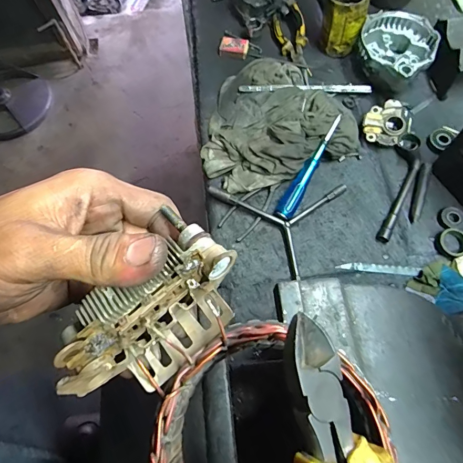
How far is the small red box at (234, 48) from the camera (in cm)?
71.3
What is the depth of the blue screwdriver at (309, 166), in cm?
56.6
